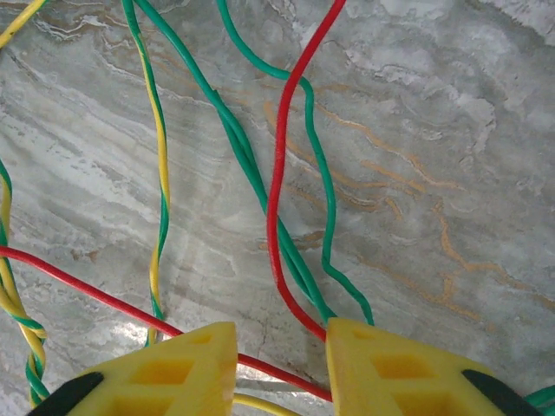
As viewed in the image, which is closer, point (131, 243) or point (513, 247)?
point (513, 247)

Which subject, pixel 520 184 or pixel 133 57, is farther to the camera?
pixel 133 57

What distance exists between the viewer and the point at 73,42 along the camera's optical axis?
5.18 inches

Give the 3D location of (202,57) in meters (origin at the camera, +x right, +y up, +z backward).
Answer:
(-0.028, 0.055, -0.123)

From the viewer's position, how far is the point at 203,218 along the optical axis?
0.401 feet

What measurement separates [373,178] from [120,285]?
10.0 cm

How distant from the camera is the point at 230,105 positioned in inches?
4.77

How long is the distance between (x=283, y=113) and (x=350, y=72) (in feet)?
0.089

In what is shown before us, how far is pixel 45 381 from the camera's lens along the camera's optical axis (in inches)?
5.19

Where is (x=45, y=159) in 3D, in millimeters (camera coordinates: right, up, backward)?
(-92, 20, -133)

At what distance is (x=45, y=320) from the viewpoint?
132mm

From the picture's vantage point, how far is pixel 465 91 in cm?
10.9

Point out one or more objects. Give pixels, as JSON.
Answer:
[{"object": "green cable", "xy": [251, 165]}, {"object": "red cable", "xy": [274, 199]}]

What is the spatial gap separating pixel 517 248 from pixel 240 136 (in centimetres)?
9.8

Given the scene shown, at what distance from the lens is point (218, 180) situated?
12.2 cm

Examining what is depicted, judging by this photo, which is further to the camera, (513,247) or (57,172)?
(57,172)

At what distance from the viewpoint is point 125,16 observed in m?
0.128

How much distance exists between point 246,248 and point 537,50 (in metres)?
0.113
